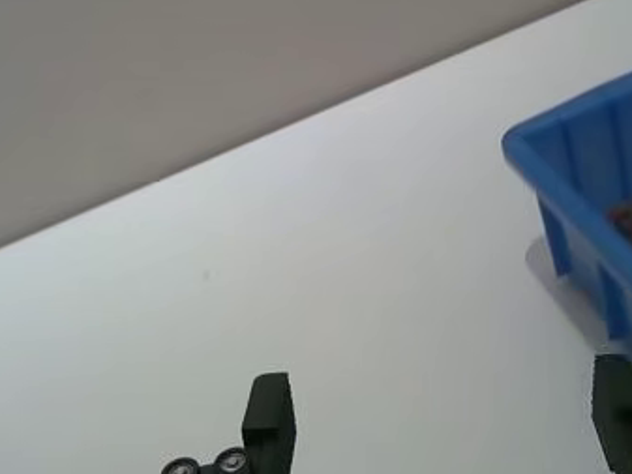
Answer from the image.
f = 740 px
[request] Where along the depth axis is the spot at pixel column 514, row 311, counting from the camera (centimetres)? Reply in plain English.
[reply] About 32.5 cm.
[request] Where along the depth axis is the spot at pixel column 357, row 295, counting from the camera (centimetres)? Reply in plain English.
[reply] About 36.8 cm.
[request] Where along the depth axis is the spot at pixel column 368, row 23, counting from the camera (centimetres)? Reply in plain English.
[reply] About 51.7 cm.
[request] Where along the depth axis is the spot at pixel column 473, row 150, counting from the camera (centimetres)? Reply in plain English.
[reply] About 42.8 cm.
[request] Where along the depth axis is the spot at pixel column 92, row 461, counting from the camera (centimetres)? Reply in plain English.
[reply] About 34.4 cm.
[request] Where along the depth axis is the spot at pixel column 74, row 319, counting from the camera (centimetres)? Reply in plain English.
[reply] About 42.9 cm.
